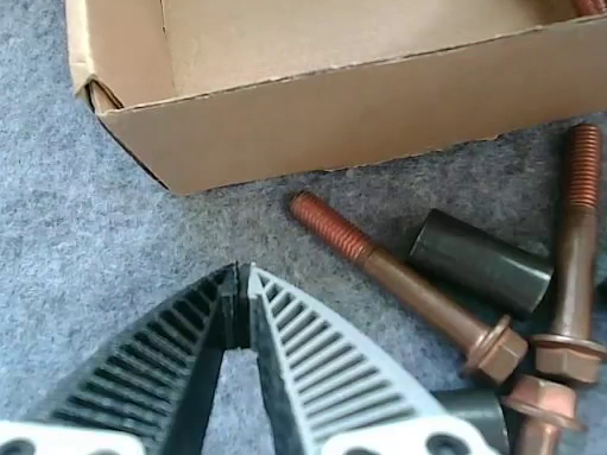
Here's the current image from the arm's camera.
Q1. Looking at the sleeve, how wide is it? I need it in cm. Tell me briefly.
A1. Just about 1.5 cm.

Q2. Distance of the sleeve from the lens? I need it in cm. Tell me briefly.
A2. 13.5 cm.

